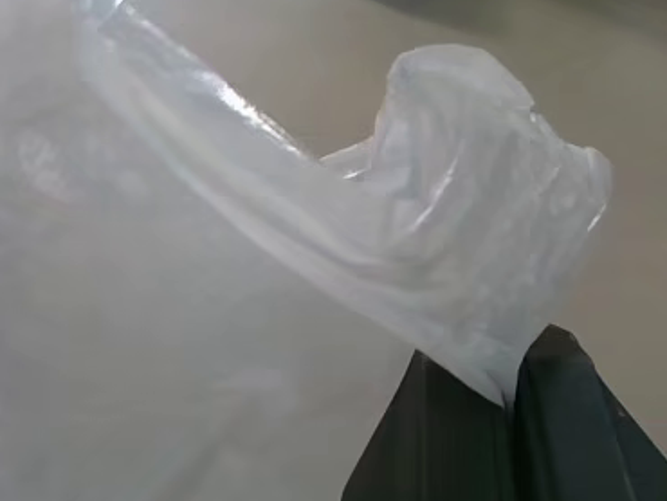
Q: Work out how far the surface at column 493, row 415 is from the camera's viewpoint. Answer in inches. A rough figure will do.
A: 3 in.
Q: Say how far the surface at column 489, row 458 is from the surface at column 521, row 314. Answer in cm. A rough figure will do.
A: 2 cm.
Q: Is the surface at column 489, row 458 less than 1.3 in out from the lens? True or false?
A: False.
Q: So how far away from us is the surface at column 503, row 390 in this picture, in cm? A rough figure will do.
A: 7 cm.
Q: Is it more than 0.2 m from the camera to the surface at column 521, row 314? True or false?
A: False.
